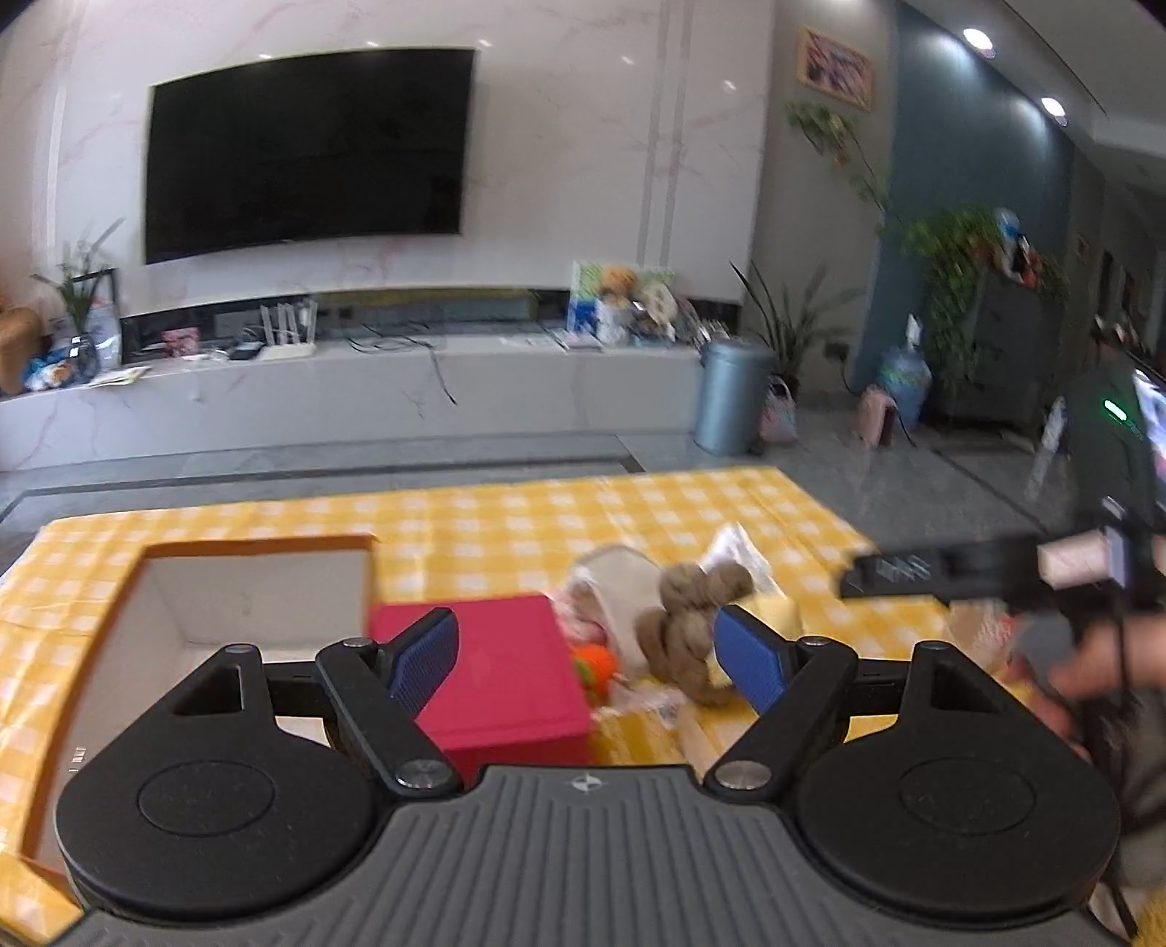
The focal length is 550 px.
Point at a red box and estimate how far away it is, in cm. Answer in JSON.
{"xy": [511, 701], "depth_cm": 26.3}
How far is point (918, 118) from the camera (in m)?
1.797
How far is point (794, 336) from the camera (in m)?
2.014
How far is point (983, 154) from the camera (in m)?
1.928
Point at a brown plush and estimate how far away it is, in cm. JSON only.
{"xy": [674, 636], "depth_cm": 42.3}
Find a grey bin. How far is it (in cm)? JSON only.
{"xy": [738, 369], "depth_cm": 172.3}
